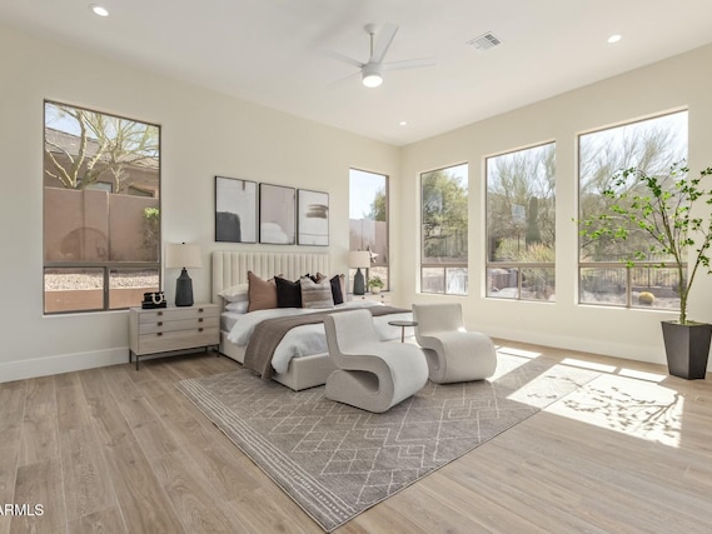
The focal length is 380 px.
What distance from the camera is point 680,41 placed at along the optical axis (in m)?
3.93

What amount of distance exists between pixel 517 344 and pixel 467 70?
3712 mm

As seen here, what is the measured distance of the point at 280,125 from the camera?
5670 millimetres

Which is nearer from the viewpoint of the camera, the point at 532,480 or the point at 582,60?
the point at 532,480

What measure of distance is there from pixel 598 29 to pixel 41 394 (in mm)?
6214

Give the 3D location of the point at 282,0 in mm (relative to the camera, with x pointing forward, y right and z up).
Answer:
(3255, -640, 2314)

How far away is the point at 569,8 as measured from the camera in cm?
336

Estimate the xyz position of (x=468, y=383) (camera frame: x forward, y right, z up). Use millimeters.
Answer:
(3654, 1098, -1133)

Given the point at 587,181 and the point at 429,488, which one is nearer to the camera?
the point at 429,488

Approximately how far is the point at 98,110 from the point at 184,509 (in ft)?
14.3

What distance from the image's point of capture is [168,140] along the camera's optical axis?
466 centimetres

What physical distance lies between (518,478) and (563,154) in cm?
455

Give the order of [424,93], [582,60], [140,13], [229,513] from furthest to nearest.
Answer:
[424,93] > [582,60] > [140,13] > [229,513]

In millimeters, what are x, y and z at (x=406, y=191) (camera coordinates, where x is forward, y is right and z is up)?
(7333, 980, 1469)

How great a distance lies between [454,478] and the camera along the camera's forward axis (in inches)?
80.7

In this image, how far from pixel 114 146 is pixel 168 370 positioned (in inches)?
105

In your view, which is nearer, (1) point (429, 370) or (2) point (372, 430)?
(2) point (372, 430)

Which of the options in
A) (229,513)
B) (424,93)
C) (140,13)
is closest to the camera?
(229,513)

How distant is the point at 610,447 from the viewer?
239 centimetres

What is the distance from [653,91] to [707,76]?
46cm

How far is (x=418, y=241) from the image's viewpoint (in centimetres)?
719

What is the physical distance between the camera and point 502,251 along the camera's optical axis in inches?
234

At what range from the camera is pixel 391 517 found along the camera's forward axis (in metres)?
1.73
